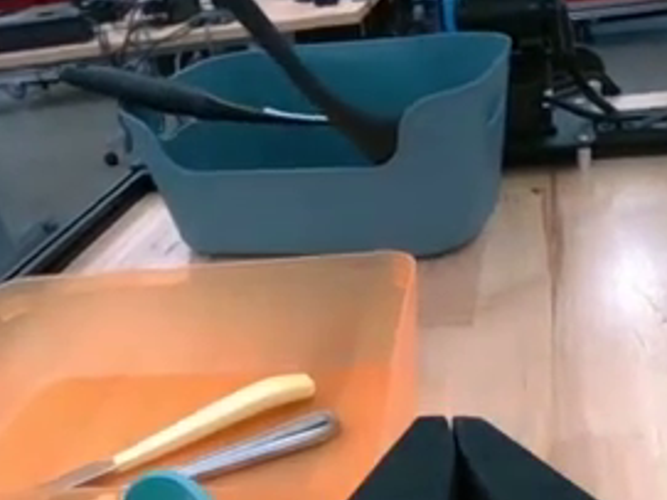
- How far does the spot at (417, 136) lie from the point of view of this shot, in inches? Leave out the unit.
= 20.5
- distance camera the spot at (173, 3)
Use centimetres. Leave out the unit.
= 254.9
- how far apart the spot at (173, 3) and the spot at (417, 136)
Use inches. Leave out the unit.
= 86.8
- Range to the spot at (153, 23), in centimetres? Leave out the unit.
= 250.5
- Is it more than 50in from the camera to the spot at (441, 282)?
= No
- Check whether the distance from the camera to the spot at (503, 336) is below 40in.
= Yes
